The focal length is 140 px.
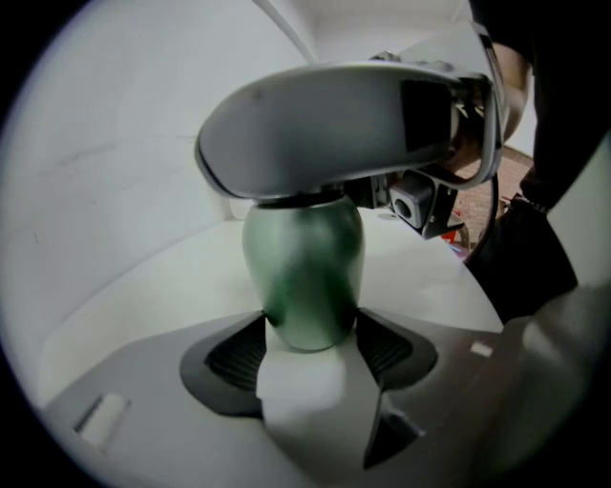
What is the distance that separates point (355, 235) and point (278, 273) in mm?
40

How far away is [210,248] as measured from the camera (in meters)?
0.276

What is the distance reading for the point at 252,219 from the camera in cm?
6.6

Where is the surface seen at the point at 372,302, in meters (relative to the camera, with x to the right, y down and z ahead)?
(0.066, 0.059, 0.131)

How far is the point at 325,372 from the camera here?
79 millimetres

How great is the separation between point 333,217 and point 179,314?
199 millimetres

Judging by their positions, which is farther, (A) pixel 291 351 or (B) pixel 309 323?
(A) pixel 291 351

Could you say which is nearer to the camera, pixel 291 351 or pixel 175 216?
pixel 291 351

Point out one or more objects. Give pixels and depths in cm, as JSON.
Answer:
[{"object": "green cup", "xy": [304, 267], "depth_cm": 6.1}]

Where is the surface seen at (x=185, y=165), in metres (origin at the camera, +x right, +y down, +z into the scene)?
(-0.340, -0.222, 0.303)

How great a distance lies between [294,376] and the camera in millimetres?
79

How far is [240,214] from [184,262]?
0.243m

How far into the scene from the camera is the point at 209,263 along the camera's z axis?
0.224 m

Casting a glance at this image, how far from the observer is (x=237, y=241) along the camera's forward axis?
0.297 metres

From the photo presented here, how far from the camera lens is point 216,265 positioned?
0.716 ft

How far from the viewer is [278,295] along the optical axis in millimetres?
69

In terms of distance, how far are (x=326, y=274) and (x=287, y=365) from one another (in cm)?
8.2
